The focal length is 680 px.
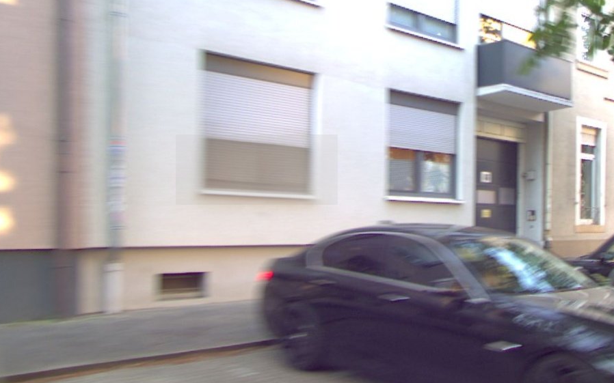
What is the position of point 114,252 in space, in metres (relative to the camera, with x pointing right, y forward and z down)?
(-2.44, 8.97, 0.77)

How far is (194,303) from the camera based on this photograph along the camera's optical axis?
385 inches

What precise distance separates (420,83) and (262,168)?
377 cm

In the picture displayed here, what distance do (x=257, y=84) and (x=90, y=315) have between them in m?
4.05

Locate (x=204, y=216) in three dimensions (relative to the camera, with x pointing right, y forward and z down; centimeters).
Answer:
(-144, 986, 36)

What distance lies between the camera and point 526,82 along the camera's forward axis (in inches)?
540

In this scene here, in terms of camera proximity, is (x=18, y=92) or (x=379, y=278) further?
(x=18, y=92)

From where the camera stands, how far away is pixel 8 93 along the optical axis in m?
8.30

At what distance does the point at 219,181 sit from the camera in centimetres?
1016

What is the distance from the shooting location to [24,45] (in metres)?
8.46

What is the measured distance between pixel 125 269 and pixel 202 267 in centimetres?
114

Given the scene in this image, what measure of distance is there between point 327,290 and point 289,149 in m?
5.19

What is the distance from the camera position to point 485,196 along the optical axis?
15.0 meters

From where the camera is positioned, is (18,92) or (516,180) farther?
(516,180)

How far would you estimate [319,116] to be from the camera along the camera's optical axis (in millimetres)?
11156

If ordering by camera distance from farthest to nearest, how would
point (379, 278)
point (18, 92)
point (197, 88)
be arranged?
point (197, 88)
point (18, 92)
point (379, 278)

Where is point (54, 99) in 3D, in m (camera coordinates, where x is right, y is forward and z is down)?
(-3.03, 8.64, -1.07)

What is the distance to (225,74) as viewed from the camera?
33.6 ft

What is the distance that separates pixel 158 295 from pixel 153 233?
91 centimetres

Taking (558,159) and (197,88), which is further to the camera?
(558,159)

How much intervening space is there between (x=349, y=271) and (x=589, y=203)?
1296 centimetres

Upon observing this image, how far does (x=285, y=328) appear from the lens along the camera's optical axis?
6726 mm

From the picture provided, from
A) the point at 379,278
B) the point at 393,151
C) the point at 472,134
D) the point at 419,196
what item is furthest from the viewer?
the point at 393,151
